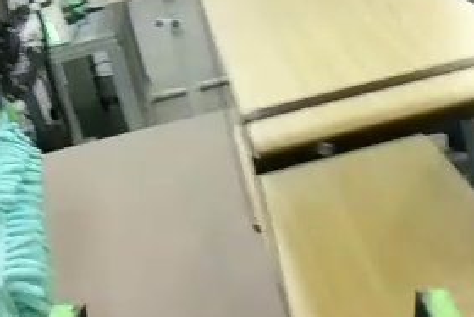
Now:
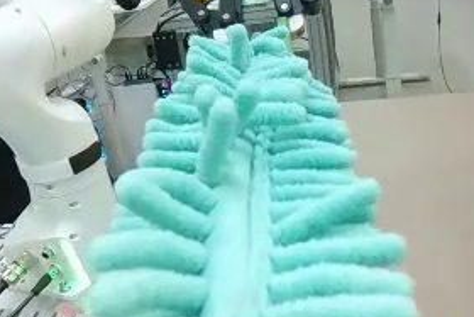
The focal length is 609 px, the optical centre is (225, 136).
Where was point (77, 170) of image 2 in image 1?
out of view
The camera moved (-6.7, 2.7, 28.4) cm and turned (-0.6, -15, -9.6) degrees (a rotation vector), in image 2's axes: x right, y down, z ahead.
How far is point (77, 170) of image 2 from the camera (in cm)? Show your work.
In image 1: out of view, so can't triangulate
Depth ≈ 75.7 cm
